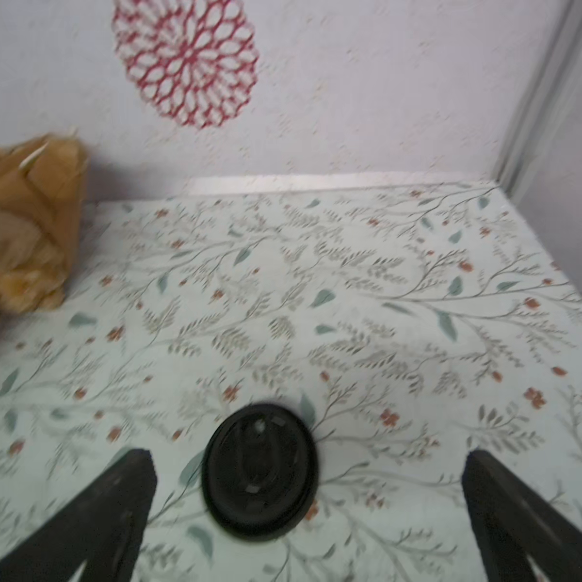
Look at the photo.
How far is the fingertip position from the black lid?
Answer:
About 0.171 m
